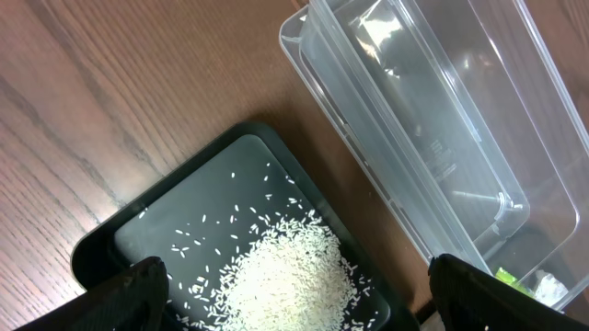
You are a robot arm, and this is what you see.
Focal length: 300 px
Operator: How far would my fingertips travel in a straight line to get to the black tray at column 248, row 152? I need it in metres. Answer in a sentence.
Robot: The straight-line distance between the gripper tips and the black tray at column 248, row 152 is 0.193 metres.
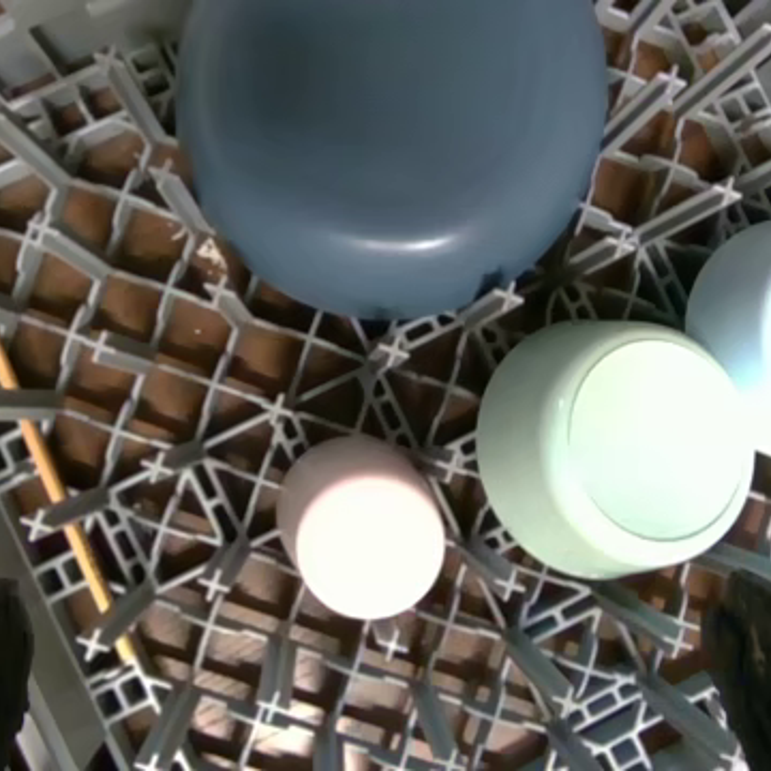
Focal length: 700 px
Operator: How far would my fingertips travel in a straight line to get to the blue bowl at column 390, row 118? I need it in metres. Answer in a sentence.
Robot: The straight-line distance between the gripper tips and the blue bowl at column 390, row 118 is 0.233 metres.
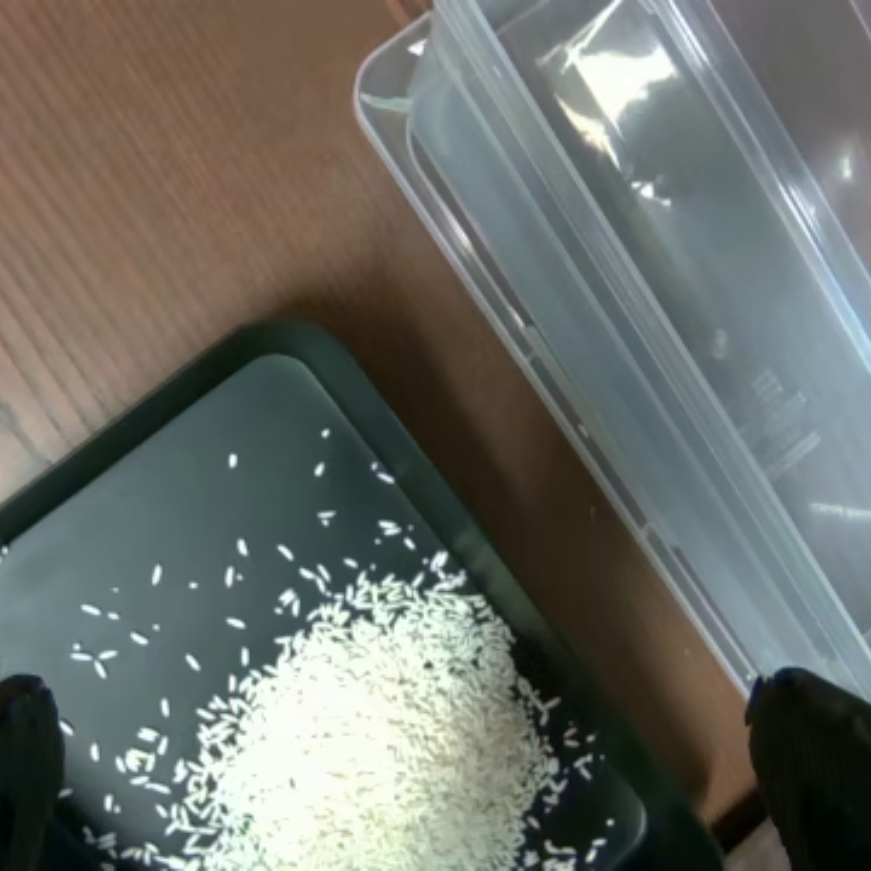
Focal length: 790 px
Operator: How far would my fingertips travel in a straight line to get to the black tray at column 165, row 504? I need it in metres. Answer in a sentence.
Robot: The straight-line distance between the gripper tips and the black tray at column 165, row 504 is 0.195 metres.
